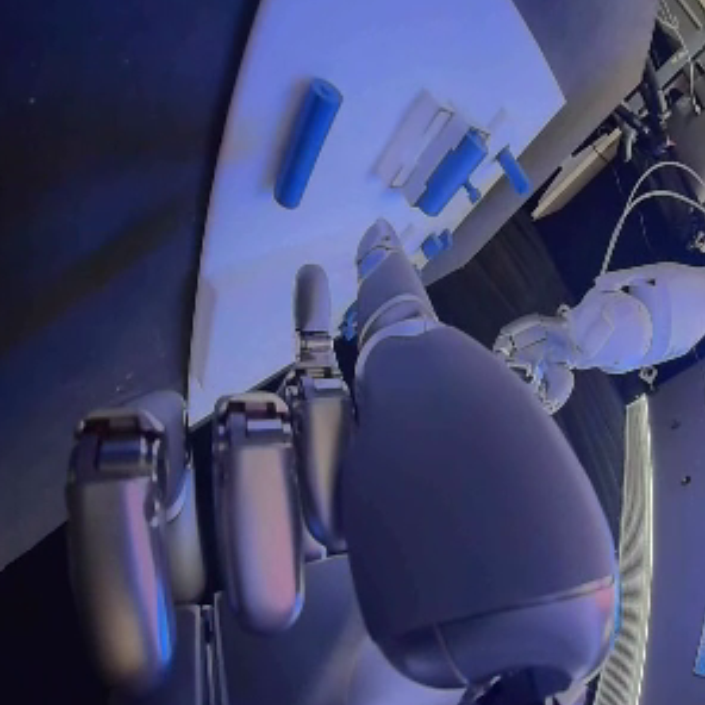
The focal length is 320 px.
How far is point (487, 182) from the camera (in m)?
0.353
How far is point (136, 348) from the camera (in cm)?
16.0
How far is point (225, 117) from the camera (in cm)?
10.0
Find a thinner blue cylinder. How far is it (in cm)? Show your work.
Location: (315, 115)
Opposite edges: (280, 203), (329, 84)
Apparent size = √((329 - 280)² + (203 - 84)²) = 129 px
True size ≈ 4.8 cm
Depth = focal length × true size / apparent size = 320 × 4.8 / 129 = 11.9 cm
